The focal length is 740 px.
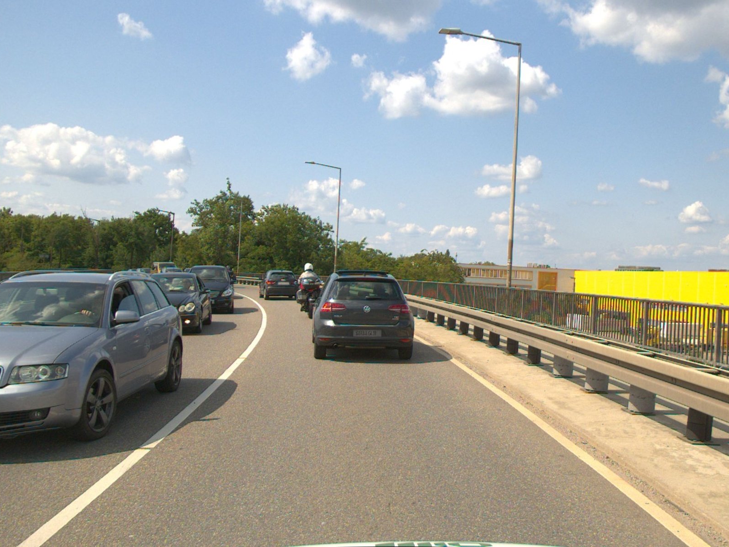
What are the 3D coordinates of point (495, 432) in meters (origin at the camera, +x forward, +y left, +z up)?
(7.11, -1.27, -1.48)

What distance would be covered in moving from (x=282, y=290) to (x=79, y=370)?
95.2 feet

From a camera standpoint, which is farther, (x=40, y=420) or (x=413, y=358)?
(x=413, y=358)

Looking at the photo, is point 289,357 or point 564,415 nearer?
point 564,415

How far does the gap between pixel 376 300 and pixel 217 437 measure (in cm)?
532

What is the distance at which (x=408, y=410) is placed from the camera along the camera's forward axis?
27.0 ft

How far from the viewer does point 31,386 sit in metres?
6.12

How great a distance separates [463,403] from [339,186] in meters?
44.8

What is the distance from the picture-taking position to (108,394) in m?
6.92

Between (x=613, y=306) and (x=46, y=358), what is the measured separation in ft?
38.6

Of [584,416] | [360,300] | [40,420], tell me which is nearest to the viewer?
[40,420]

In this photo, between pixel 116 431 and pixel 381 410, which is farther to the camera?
pixel 381 410

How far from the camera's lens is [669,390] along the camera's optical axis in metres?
6.39

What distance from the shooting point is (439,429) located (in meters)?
7.36

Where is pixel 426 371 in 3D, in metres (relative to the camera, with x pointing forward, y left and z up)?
(11.39, -0.97, -1.45)

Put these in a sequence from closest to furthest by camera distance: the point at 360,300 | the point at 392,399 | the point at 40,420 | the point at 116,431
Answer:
the point at 40,420
the point at 116,431
the point at 392,399
the point at 360,300

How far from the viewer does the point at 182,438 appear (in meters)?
6.83

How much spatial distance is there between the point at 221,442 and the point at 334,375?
13.9ft

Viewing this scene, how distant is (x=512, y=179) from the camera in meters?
23.2

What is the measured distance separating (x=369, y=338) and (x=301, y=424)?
14.1 feet

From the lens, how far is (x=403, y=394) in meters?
9.28

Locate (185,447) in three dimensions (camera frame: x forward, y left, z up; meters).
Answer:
(6.59, 1.58, -1.47)

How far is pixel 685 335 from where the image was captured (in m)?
12.2
